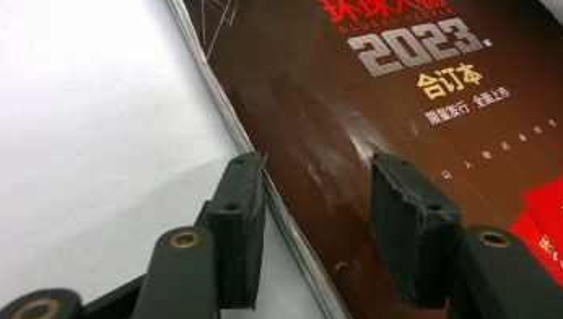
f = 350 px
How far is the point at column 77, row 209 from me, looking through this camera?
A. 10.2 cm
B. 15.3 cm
A
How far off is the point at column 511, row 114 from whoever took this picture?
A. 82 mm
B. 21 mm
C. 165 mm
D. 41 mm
C
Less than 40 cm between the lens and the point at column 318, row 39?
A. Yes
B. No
A
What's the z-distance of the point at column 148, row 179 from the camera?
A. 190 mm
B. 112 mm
B
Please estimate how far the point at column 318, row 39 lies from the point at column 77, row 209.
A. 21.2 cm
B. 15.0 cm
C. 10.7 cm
C
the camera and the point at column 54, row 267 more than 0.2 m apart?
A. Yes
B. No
B
